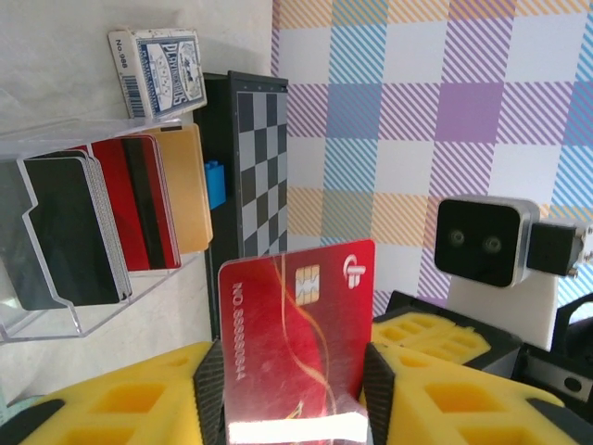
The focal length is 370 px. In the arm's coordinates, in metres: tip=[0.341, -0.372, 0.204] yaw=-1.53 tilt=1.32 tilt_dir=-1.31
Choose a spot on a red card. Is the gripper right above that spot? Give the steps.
Red card: pixel (298, 325)
Spot straight below the gripper: (272, 358)
Gap right in the image ≈ 0.006 m
Gap up in the image ≈ 0.006 m
Image right, in the arm's axes = (cos(yaw), sin(yaw)) = (cos(-1.53), sin(-1.53)) = (0.041, -0.999)
Image up, in the arm's axes = (-sin(yaw), cos(yaw)) = (0.999, 0.041)
Move = gap right × image right + gap up × image up = 0.006 × (0.041, -0.999) + 0.006 × (0.999, 0.041) = (0.006, -0.006) m
New position = tip + move = (0.341, -0.372) + (0.006, -0.006) = (0.347, -0.378) m
Distance to move = √(0.006² + (-0.006)²) = 0.008 m
Lined up (within 0.02 m)? 0.008 < 0.02, so yes
